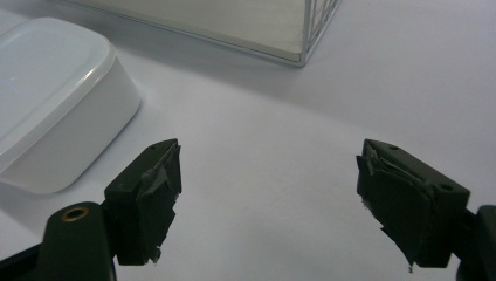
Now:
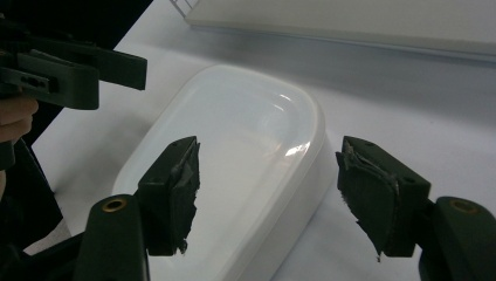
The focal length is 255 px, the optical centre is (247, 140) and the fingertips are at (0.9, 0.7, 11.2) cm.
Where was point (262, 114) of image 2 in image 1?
[68, 50]
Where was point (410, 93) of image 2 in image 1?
[197, 63]
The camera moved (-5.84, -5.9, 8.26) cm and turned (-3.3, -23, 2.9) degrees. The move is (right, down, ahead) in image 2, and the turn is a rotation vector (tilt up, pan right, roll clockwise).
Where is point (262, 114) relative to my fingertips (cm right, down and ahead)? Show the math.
Same point in image 1: (68, 50)
Lens distortion: small
With the camera's turn undone = (68, 50) rotated by (3.3, 23, -2.9) degrees = (187, 55)
Parallax in x = 187 - 262 = -75 px
Pixels from centre = 187 - 247 = -60 px
Depth = (focal length * move right - pixels from centre * move ahead) / parallax = (255 * (-5.84) - (-60) * 8.26) / (-75) = (-1489.2 - (-495.6)) / (-75) = -993.6 / (-75) = 13.2 cm
Right of the camera = (x - centre x) * depth / focal length = (262 - 247) * 13.2 / 255 = 0.8 cm
Down from the camera = (y - centre y) * depth / focal length = (114 - 140) * 13.2 / 255 = -1.3 cm
From the fingertips = (right, down, depth) - fingertips = (0.8, -1.3, 13.2) - (0.9, 0.7, 11.2) = (-0.1, -2.0, 2.0) cm
Between the fingers? no
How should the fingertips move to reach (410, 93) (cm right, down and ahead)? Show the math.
Same point in image 1: (197, 63)
Lens distortion: small
With the camera's turn undone = (197, 63) rotated by (3.3, 23, -2.9) degrees = (296, 47)
Parallax in x = 296 - 410 = -114 px
Pixels from centre = 296 - 247 = 49 px
Depth = (focal length * move right - pixels from centre * move ahead) / parallax = (255 * (-5.84) - 49 * 8.26) / (-114) = (-1489.2 - 404.74) / (-114) = -1893.94 / (-114) = 16.6 cm
Right of the camera = (x - centre x) * depth / focal length = (410 - 247) * 16.6 / 255 = 10.6 cm
Down from the camera = (y - centre y) * depth / focal length = (93 - 140) * 16.6 / 255 = -3.1 cm
From the fingertips = (right, down, depth) - fingertips = (10.6, -3.1, 16.6) - (0.9, 0.7, 11.2) = (9.7, -3.8, 5.4) cm
Between the fingers? no
